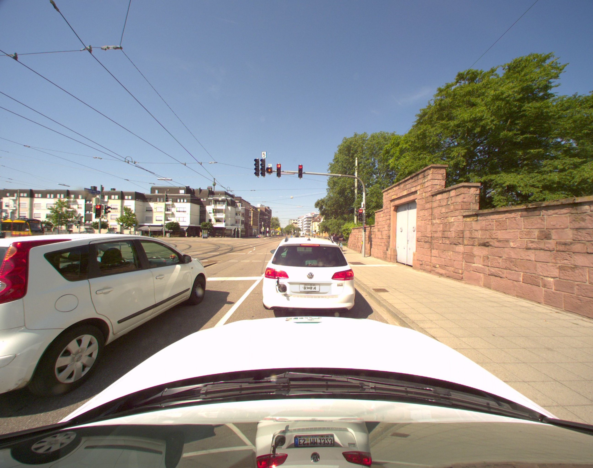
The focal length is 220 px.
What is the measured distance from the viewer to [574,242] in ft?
12.4

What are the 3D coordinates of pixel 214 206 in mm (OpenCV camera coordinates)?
(-26980, -8139, 69280)

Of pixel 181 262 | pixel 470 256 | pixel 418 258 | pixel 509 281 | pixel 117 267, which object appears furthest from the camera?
pixel 418 258

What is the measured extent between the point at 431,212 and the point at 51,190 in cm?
9246

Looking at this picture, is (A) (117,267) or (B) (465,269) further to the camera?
(B) (465,269)

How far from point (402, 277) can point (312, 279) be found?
15.2 ft

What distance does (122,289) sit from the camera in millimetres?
2794

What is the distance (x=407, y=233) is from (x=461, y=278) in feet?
13.2

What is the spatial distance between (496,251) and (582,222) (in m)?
1.75

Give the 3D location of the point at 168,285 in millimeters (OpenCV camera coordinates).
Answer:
(-2216, 875, 3705)

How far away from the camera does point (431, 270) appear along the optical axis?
25.9 feet

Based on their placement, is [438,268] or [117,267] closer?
[117,267]

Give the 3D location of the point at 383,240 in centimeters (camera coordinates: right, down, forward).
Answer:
(467, 43, 1250)

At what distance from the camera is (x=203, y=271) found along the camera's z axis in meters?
5.01

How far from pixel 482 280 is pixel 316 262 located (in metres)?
4.90

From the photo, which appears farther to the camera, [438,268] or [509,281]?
[438,268]

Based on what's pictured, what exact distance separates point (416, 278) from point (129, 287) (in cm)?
718

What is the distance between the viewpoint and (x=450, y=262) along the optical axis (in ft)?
22.6

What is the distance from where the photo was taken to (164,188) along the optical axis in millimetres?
68194

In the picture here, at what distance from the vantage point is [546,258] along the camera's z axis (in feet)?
13.8

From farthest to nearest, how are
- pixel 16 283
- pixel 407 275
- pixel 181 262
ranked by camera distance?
pixel 407 275
pixel 181 262
pixel 16 283

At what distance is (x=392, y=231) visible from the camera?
455 inches

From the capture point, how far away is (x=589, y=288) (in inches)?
141
